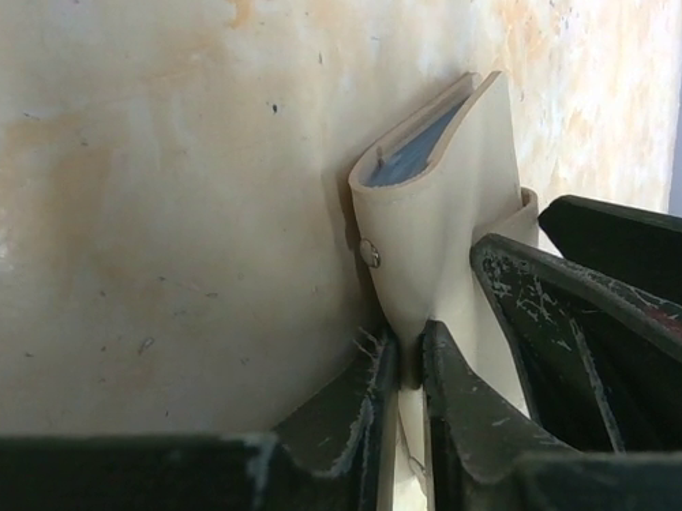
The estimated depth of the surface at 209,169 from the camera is 102 mm.
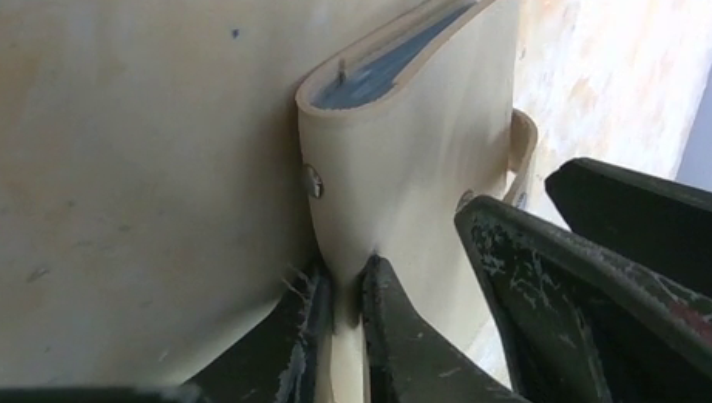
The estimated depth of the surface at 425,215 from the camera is 156 mm.
